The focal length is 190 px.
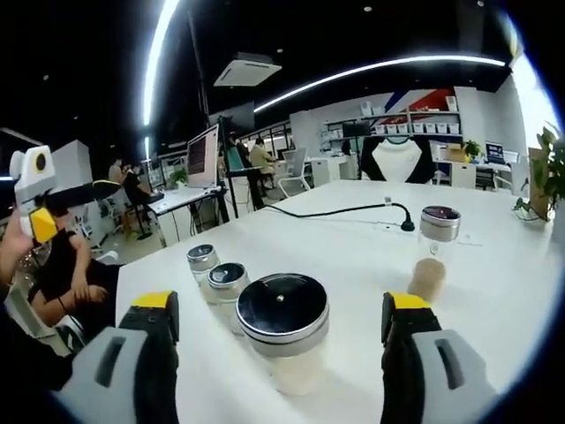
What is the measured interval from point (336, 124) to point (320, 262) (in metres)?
5.773

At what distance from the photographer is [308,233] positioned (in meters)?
0.461

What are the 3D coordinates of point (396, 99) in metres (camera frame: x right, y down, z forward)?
(3.203, -3.066, 3.660)

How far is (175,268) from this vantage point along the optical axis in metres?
0.369

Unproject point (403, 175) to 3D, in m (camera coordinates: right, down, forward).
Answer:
(0.700, -0.202, 0.869)

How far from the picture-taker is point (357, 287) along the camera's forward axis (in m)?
0.245

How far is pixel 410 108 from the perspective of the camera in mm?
3420

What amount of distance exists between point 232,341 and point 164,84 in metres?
3.721

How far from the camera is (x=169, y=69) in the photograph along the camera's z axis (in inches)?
72.96

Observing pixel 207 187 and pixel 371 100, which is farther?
pixel 371 100

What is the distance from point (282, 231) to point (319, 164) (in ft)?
10.246

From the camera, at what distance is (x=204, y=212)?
2541mm

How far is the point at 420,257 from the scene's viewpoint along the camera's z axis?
173 millimetres

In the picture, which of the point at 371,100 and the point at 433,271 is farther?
the point at 371,100

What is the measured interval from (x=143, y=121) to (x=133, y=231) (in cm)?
270.8

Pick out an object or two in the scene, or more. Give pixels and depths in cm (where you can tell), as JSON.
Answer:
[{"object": "white table", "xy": [353, 247], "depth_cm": 35.6}, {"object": "seasoning bottle", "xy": [282, 340]}]

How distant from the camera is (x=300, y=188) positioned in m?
2.228

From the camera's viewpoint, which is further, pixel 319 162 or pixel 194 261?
pixel 319 162
